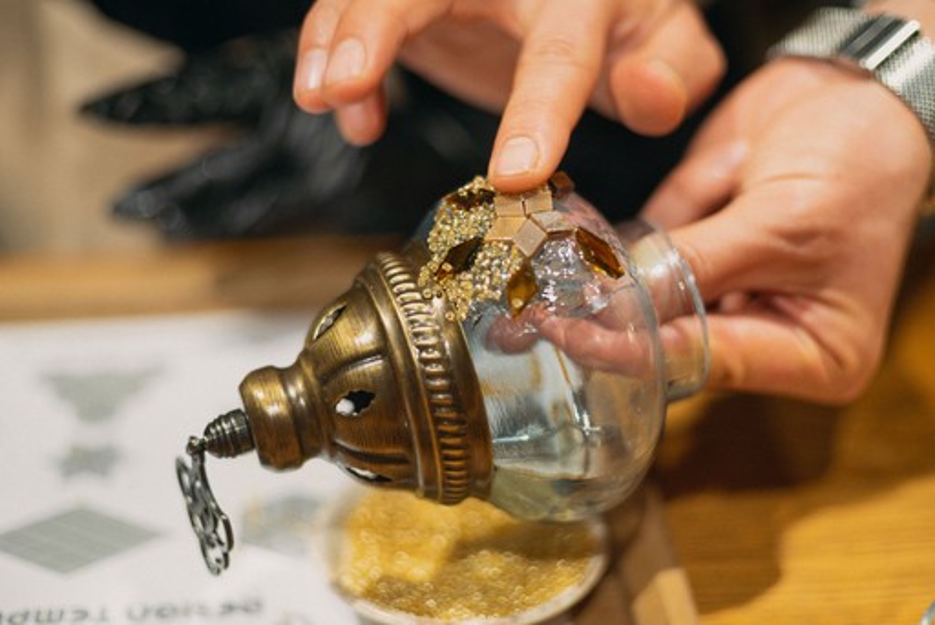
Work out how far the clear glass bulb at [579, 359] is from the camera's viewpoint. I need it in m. 0.630 m
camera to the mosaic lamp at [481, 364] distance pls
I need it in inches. 24.6 in
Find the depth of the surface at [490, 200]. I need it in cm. 65.1 cm
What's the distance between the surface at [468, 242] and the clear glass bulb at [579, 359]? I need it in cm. 5.9 cm
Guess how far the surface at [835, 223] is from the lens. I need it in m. 0.723 m
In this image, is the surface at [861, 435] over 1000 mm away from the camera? no
